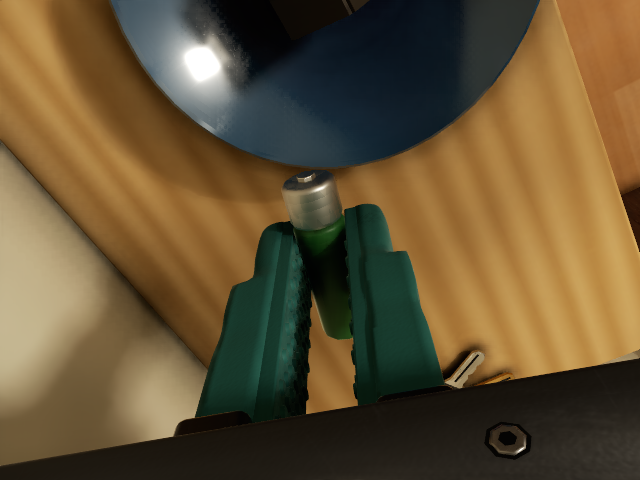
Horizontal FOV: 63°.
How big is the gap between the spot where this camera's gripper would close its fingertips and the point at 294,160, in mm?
63

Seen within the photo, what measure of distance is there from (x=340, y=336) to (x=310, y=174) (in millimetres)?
49

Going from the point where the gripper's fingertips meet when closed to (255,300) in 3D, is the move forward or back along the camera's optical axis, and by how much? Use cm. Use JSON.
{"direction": "back", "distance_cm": 3.8}

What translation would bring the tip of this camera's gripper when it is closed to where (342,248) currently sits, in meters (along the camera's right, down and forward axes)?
(0.004, 0.001, -0.013)

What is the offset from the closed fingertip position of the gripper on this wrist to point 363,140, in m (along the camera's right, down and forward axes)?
(0.015, -0.040, 0.054)

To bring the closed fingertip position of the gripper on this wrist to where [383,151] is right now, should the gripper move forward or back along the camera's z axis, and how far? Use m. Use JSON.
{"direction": "forward", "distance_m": 0.052}

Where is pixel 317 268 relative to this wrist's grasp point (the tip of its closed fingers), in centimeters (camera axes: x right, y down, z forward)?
(-0.3, 0.7, -1.2)

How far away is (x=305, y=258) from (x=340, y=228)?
0.013 m

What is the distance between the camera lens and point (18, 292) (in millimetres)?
211

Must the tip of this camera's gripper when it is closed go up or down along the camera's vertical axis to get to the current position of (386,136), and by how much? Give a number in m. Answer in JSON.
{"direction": "up", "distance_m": 0.042}

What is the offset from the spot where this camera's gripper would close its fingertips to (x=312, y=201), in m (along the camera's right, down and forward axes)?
(-0.004, -0.010, -0.022)

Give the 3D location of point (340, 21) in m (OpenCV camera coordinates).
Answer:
(0.008, -0.088, 0.210)

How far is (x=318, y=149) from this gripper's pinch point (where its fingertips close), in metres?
0.066

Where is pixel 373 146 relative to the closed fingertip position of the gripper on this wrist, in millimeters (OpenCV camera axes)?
(19, -38, 53)

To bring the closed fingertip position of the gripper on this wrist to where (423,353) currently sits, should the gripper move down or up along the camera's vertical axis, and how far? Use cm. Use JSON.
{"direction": "down", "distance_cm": 1.8}

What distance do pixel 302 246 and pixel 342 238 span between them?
0.036 feet

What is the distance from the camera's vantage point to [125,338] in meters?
0.256

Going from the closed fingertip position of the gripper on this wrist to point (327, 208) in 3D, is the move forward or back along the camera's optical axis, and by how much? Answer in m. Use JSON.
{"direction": "back", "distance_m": 0.020}

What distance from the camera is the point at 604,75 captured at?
1.143m

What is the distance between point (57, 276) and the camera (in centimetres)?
23.4
